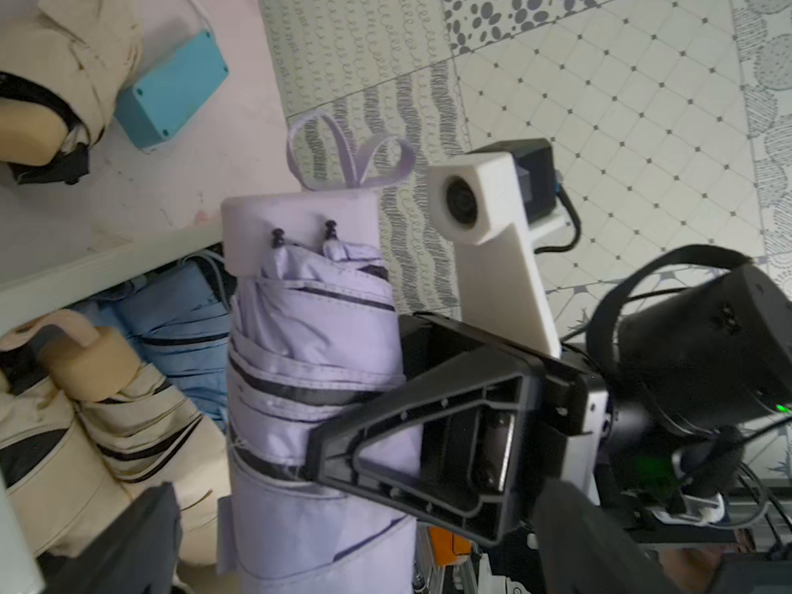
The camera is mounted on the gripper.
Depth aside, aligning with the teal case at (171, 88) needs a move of 17.2 centimetres left and 3.1 centimetres up.
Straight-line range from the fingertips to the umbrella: 5.4 centimetres.
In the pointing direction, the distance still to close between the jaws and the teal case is 37.2 centimetres.
